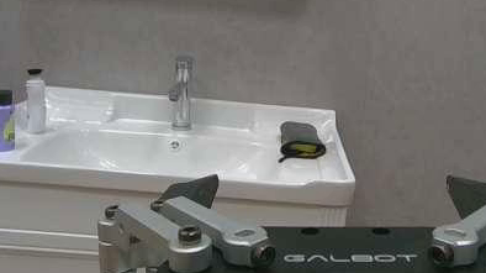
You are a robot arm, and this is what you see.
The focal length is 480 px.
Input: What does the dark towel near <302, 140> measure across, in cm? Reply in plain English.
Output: To grasp the dark towel near <302, 140>, the gripper must open about 9.1 cm.
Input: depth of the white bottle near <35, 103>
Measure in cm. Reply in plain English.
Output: Measured from the camera, the white bottle near <35, 103> is 104.7 cm away.
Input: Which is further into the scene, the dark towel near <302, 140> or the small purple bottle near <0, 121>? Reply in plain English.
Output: Between the dark towel near <302, 140> and the small purple bottle near <0, 121>, the one lying at greater depth is the dark towel.
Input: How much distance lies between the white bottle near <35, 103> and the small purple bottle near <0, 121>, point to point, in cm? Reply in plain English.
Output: The white bottle near <35, 103> and the small purple bottle near <0, 121> sit about 12.5 cm from each other.
